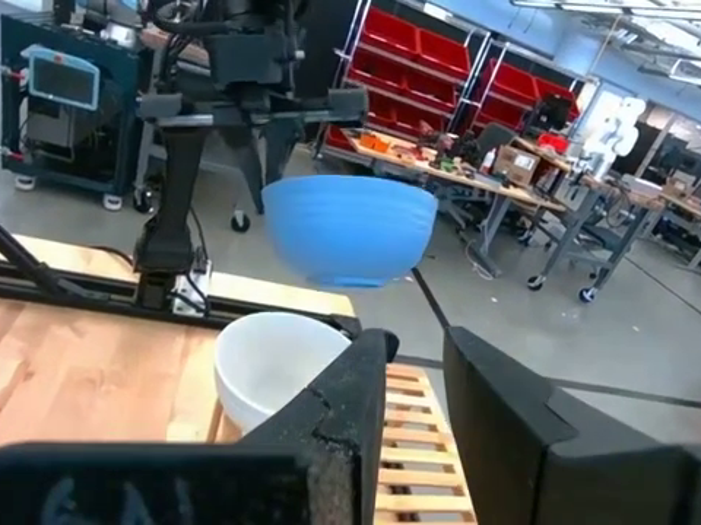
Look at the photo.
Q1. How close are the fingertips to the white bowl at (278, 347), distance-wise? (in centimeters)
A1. 39.7 centimeters

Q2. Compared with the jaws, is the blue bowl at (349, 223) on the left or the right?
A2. left

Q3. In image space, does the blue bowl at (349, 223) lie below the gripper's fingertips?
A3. no

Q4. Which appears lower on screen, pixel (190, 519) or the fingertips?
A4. pixel (190, 519)

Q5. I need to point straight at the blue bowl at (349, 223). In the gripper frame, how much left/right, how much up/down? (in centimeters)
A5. left: 2.2 centimeters and down: 3.7 centimeters

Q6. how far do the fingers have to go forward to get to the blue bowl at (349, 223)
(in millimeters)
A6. 233 millimeters

